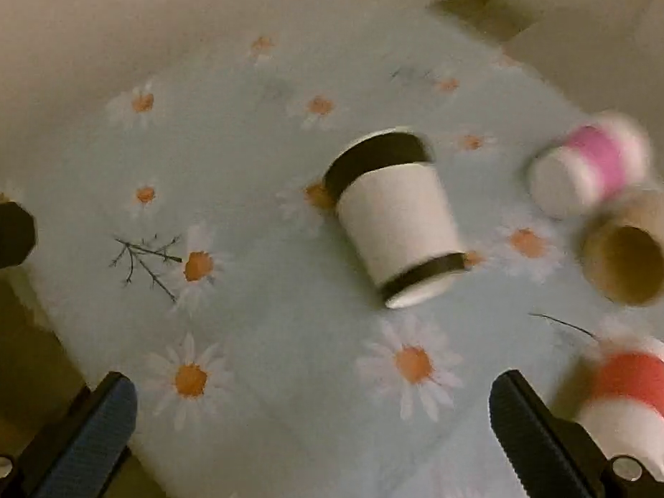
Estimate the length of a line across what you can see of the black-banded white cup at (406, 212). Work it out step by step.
True size ≈ 5.7 cm
Edges: (350, 238), (445, 195)
Apparent size = sqrt((445 - 350)^2 + (238 - 195)^2) = 104 px
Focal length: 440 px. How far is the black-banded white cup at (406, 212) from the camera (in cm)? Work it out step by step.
Depth = focal length * true size / apparent size = 440 * 5.7 / 104 = 24.1 cm
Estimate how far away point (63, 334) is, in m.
0.235
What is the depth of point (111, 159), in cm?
30.1
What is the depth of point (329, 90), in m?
0.347
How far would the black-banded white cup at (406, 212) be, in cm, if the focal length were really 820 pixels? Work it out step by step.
Depth = focal length * true size / apparent size = 820 * 5.7 / 104 = 44.9 cm
